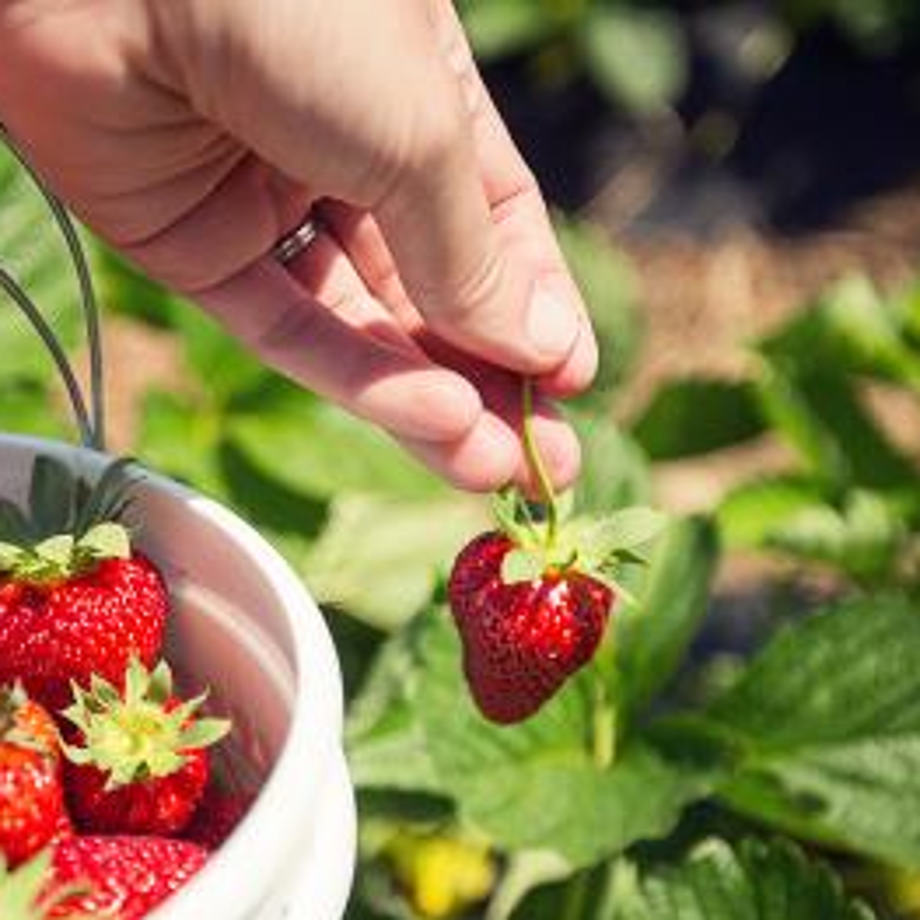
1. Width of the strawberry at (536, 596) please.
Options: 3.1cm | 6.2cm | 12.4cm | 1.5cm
3.1cm
